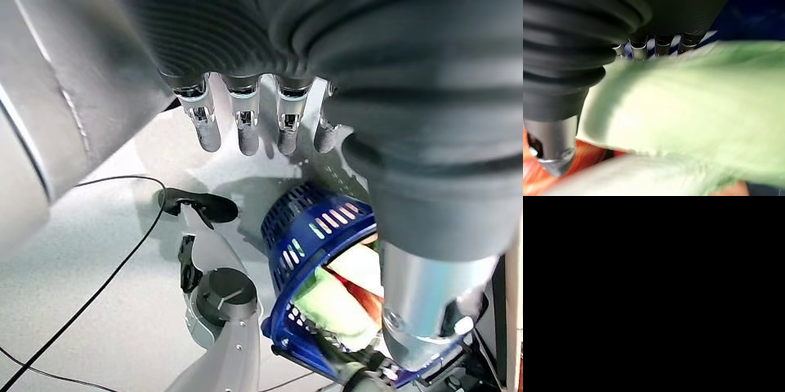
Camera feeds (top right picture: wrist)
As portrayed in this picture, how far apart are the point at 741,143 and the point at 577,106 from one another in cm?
10.1

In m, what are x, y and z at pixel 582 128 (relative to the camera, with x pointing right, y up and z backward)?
(-0.051, -0.019, -0.103)

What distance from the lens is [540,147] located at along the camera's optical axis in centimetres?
6.7

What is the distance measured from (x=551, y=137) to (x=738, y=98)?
0.362 feet

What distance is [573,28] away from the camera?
0.138 feet

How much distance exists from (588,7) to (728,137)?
101mm

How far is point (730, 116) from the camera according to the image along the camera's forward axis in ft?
0.288

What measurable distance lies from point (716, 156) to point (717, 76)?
0.185 feet

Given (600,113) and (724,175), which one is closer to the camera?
(600,113)

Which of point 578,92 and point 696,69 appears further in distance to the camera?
point 696,69

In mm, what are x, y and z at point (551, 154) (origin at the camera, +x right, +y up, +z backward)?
(-51, -27, -71)

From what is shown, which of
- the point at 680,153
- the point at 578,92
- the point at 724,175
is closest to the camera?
the point at 578,92

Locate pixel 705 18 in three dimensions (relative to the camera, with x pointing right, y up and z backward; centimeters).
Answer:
(3.2, 4.6, -7.1)

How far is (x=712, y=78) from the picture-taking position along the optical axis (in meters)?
0.087

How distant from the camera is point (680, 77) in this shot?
8.9cm

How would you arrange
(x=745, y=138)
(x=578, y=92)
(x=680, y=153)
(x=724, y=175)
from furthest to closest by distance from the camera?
1. (x=724, y=175)
2. (x=680, y=153)
3. (x=745, y=138)
4. (x=578, y=92)

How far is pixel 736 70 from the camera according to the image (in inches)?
3.29

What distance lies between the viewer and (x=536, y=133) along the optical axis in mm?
62

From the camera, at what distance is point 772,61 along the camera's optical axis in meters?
0.080

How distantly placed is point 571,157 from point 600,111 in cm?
3.5

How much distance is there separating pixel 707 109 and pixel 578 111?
0.081 m

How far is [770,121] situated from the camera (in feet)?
0.258

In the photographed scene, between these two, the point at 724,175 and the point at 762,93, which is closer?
the point at 762,93
